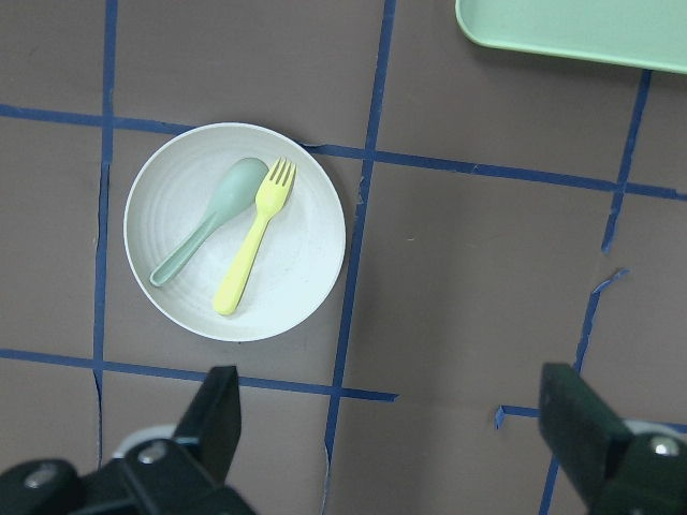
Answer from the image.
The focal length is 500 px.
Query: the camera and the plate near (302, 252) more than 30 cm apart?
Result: Yep.
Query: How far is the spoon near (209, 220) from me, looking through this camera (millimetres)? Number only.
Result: 455
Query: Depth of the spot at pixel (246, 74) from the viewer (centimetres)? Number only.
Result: 44.5
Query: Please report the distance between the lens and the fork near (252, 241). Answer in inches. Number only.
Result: 18.2
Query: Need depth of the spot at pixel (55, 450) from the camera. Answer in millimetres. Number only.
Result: 513
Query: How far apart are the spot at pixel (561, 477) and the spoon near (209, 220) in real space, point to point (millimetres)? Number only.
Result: 444
